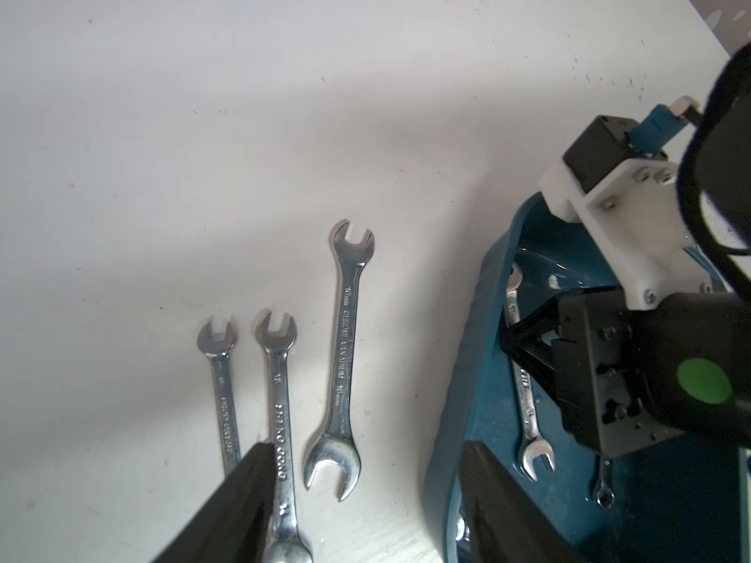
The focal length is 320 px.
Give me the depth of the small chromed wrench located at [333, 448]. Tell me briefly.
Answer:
The range from the camera to the small chromed wrench located at [333, 448] is 20.1 cm.
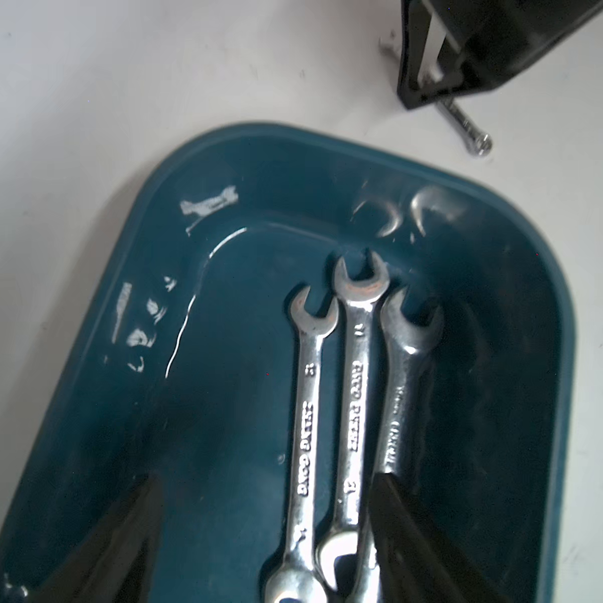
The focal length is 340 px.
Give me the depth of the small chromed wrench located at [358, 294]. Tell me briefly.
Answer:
The range from the camera to the small chromed wrench located at [358, 294] is 17.8 cm.
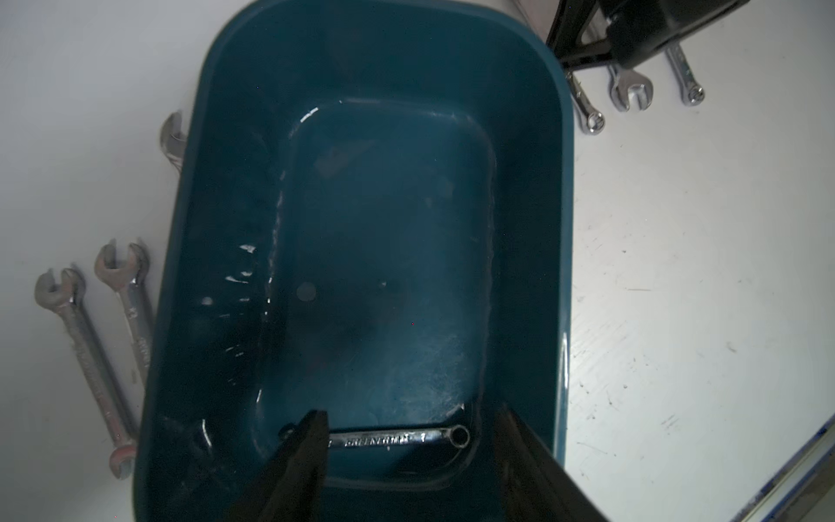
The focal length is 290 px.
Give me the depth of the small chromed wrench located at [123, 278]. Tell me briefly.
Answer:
The range from the camera to the small chromed wrench located at [123, 278] is 17.8 cm.
